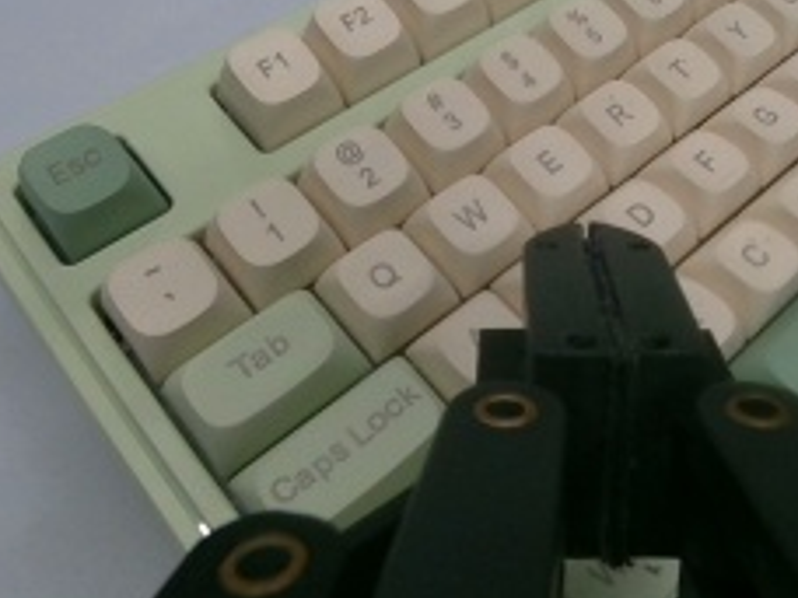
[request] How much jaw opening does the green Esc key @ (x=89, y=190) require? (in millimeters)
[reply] About 17mm, judging by the image.
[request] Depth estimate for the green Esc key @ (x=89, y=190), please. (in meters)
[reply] Maybe 0.123m.
